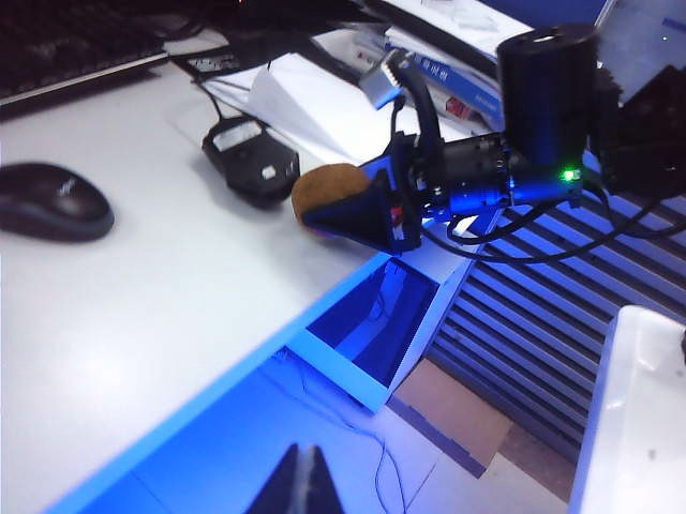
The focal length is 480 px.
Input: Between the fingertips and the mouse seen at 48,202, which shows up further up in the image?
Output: The mouse seen at 48,202 is further up in the image.
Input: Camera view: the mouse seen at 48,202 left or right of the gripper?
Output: The mouse seen at 48,202? left.
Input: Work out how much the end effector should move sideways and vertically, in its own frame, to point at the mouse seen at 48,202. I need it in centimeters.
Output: It's 20.3 centimeters to the left and 5.1 centimeters down in the gripper's frame.
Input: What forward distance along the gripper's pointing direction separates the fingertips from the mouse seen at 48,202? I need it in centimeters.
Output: 24.8 centimeters more.
